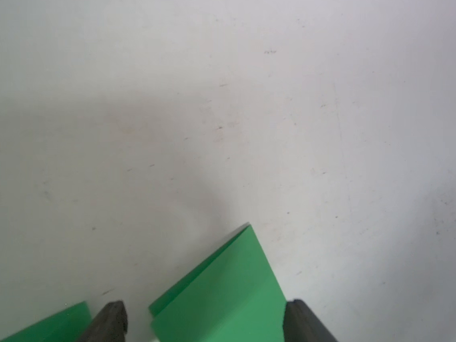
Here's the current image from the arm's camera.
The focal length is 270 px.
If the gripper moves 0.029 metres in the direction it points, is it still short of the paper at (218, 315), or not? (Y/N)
N

